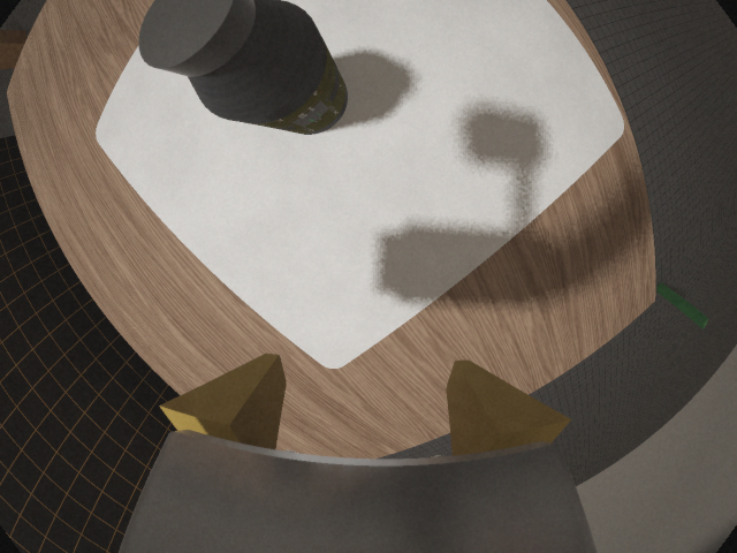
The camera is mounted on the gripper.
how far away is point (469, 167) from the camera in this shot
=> Approx. 180 millimeters.
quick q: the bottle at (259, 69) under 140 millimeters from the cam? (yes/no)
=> Yes.
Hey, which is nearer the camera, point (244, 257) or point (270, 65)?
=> Point (270, 65).
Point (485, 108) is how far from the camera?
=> Approx. 160 millimeters.
